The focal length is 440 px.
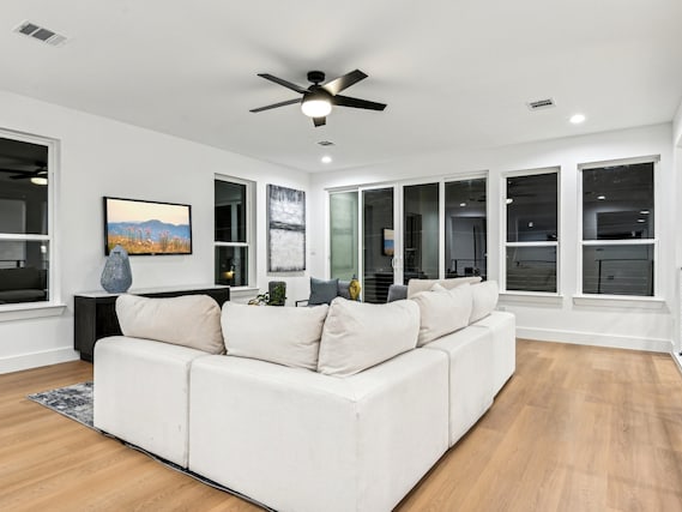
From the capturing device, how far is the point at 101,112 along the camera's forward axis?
14.7ft

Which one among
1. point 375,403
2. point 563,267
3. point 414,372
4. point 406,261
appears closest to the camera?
point 375,403

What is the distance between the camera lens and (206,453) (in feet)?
6.52

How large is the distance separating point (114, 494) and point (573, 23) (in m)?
3.65

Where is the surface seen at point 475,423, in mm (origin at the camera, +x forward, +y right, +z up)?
(2806, 835, -1046)

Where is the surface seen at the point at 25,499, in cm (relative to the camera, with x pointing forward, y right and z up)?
(189, -137, -106)

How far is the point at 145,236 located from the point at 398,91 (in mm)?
3208

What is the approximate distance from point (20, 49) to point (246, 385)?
307 centimetres

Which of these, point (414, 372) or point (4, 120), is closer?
point (414, 372)

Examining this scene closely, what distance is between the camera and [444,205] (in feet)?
21.5

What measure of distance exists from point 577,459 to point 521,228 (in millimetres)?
4026

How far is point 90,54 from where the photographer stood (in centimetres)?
320

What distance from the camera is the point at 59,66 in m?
3.40

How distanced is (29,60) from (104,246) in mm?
1944

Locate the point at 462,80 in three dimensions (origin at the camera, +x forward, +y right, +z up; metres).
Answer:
(3.77, 1.01, 1.47)

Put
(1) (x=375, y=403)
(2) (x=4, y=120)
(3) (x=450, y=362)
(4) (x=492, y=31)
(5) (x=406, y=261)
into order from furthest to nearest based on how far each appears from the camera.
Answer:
(5) (x=406, y=261) > (2) (x=4, y=120) > (4) (x=492, y=31) > (3) (x=450, y=362) > (1) (x=375, y=403)

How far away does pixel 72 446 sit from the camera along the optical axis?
240 centimetres

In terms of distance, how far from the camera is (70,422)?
9.01 feet

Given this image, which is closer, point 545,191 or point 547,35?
point 547,35

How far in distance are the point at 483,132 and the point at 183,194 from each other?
3.73 m

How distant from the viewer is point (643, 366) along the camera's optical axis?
4.38m

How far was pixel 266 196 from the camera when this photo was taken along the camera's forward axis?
6.79 meters

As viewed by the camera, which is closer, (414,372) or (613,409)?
(414,372)
